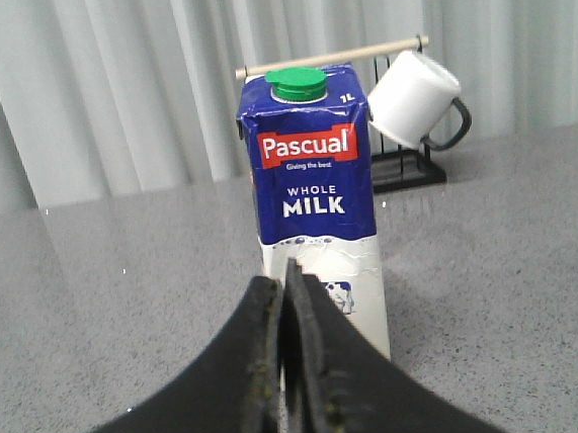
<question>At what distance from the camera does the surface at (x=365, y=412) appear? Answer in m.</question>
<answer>0.065 meters</answer>
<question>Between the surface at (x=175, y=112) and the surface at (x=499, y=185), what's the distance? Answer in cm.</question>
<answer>48.7 centimeters</answer>
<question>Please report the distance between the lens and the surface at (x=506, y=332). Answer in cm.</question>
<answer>36.5 centimeters</answer>
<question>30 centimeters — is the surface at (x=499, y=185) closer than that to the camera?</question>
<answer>no</answer>
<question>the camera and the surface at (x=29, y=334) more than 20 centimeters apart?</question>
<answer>yes</answer>
